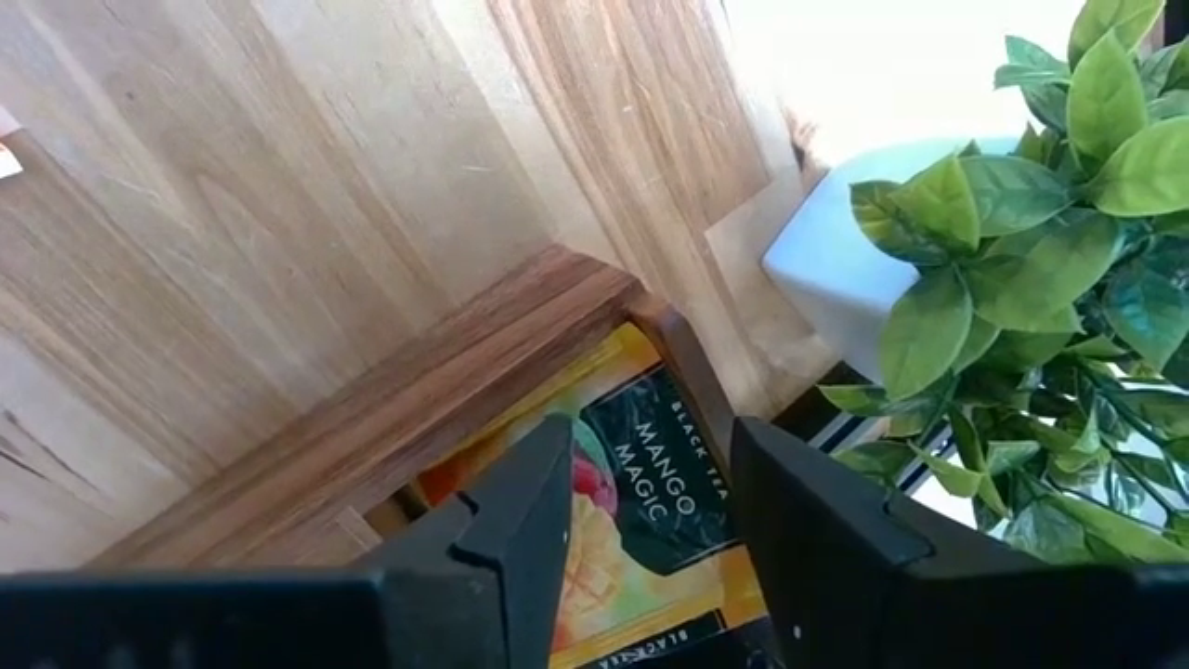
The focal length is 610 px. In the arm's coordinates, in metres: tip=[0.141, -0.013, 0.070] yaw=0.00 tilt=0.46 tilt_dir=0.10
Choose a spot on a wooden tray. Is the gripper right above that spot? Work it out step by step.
Wooden tray: at (474, 398)
Going straight down, the gripper lands at: (579, 370)
Offset right in the image ≈ -0.025 m
Offset up in the image ≈ -0.003 m
Image right, in the arm's axes = (cos(yaw), sin(yaw)) = (cos(0.00), sin(0.00)) = (1.000, 0.000)
Image up, in the arm's axes = (-sin(yaw), cos(yaw)) = (0.000, 1.000)
Move = offset right × image right + offset up × image up = -0.025 × (1.000, 0.000) + (-0.003) × (0.000, 1.000) = (-0.025, -0.003) m
Goal = tip + move = (0.141, -0.013) + (-0.025, -0.003) = (0.116, -0.016) m
Distance to move = √((-0.025)² + (-0.003)²) = 0.025 m
Lined up (within 0.02 m)? 0.025 ≥ 0.02, so no
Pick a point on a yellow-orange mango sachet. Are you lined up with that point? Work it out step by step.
Yellow-orange mango sachet: at (641, 511)
Going straight down, the gripper lands at: (579, 370)
Offset right in the image ≈ 0.009 m
Offset up in the image ≈ -0.032 m
Image right, in the arm's axes = (cos(yaw), sin(yaw)) = (cos(0.00), sin(0.00)) = (1.000, 0.000)
Image up, in the arm's axes = (-sin(yaw), cos(yaw)) = (0.000, 1.000)
Move = offset right × image right + offset up × image up = 0.009 × (1.000, 0.000) + (-0.032) × (0.000, 1.000) = (0.009, -0.032) m
Goal = tip + move = (0.141, -0.013) + (0.009, -0.032) = (0.150, -0.045) m
Distance to move = √(0.009² + (-0.032)²) = 0.033 m
Lined up (within 0.02 m)? 0.033 ≥ 0.02, so no
